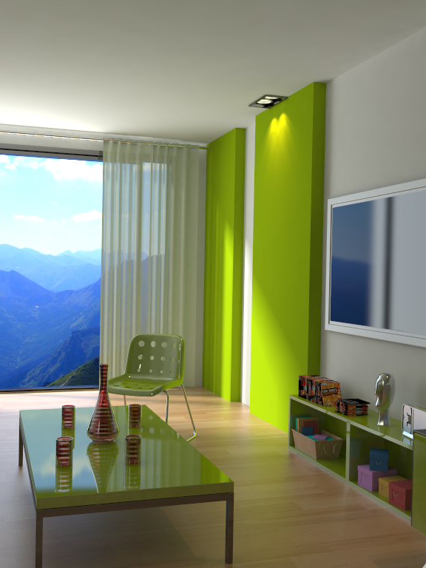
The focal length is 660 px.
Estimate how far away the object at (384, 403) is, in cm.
376.6
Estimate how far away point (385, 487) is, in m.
3.580
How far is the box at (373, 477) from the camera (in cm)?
376.8
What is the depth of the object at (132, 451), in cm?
302.2
